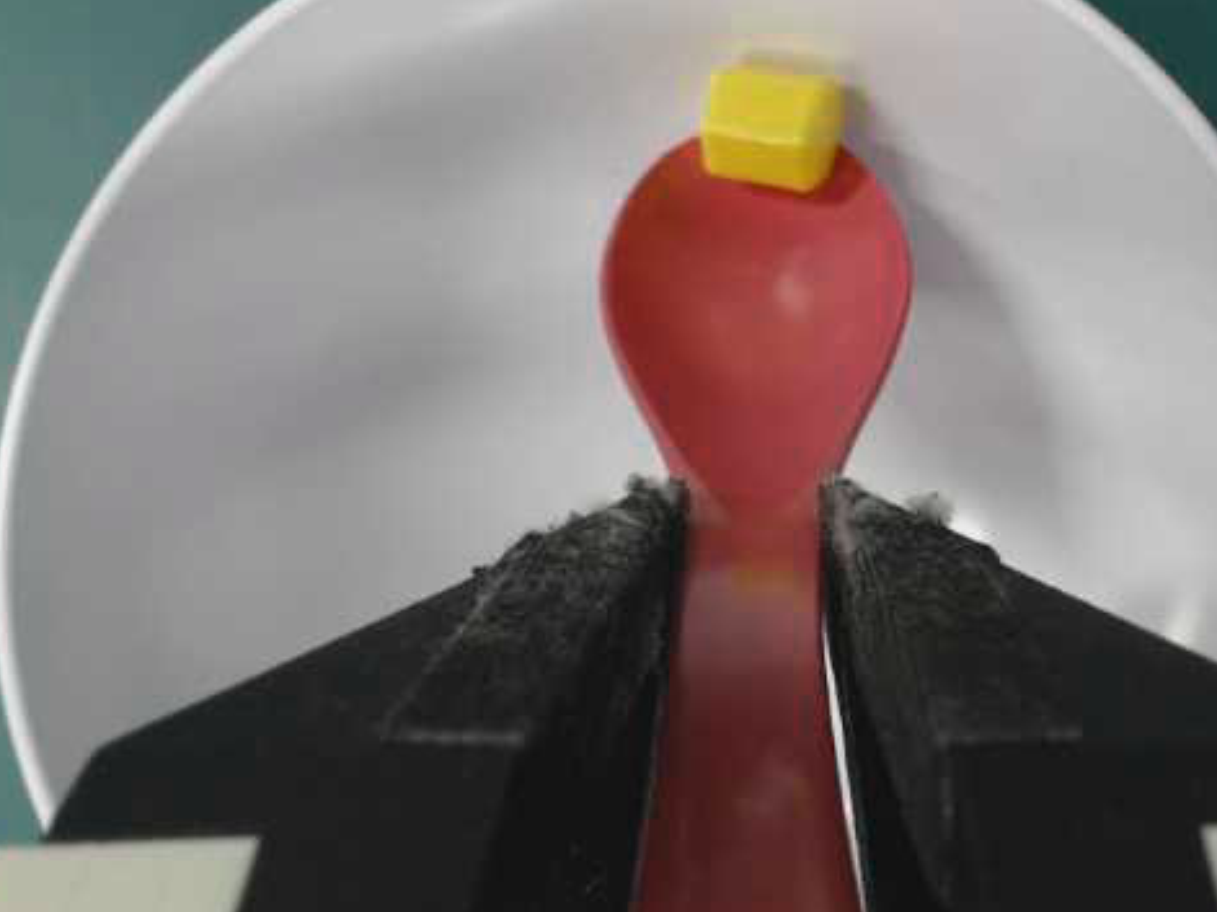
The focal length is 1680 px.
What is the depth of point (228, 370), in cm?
21.6
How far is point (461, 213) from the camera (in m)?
0.229
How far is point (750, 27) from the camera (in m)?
0.216
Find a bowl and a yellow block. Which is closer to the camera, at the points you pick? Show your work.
Bowl: at (301, 342), depth ≈ 22.3 cm
Yellow block: at (771, 125), depth ≈ 20.0 cm
Depths: 20.0 < 22.3
Closer: yellow block
